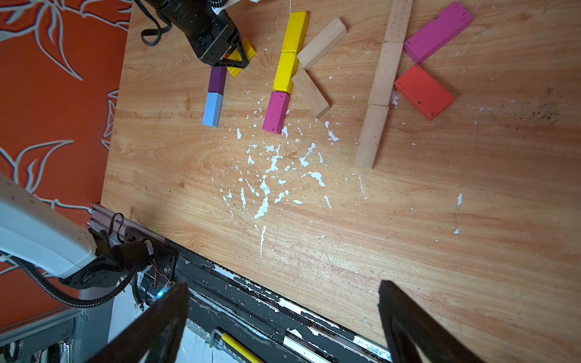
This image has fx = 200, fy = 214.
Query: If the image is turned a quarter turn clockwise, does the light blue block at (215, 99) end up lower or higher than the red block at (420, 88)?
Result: higher
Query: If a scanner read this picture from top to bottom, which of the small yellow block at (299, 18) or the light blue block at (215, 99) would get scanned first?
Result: the small yellow block
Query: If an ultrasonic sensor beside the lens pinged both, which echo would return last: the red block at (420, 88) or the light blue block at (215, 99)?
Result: the light blue block
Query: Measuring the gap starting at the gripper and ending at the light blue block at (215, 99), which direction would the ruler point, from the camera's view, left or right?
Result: left
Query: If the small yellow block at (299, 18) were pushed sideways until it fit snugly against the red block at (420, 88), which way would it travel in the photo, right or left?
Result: right
